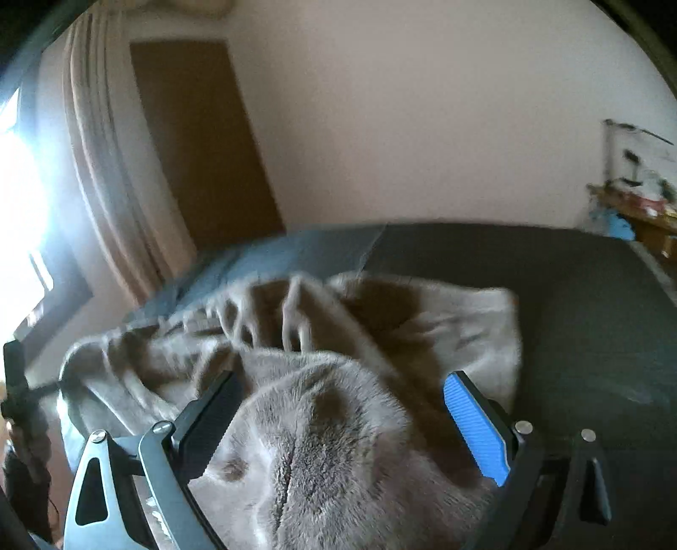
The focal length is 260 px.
- Please report the distance between the lens and pixel <184, 187>. [cm] A rough figure will do.
- 123cm
- Could you estimate how far the brown door located at <202, 139> is from the camera, in cm? A rough figure will do.
- 127cm
- Compute the depth of pixel <555, 307> in camera coordinates. [cm] A rough figure will do.
- 25cm
